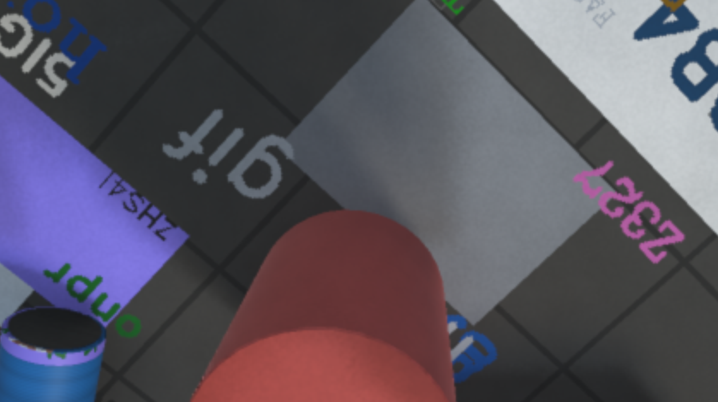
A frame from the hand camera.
the battery @ (45, 375) camera depth:
6 inches
nearest to cam (the cylinder @ (329, 396)|the spot at (209, 313)):
the cylinder @ (329, 396)
lens-to-spot at (285, 228) distance:
6 inches
closest between the spot at (264, 303) and the spot at (17, 277):
the spot at (264, 303)
true distance the battery @ (45, 375) to the cylinder @ (329, 396):
3 inches
camera range to the spot at (173, 315):
6 inches
camera depth of the spot at (662, 337):
6 inches
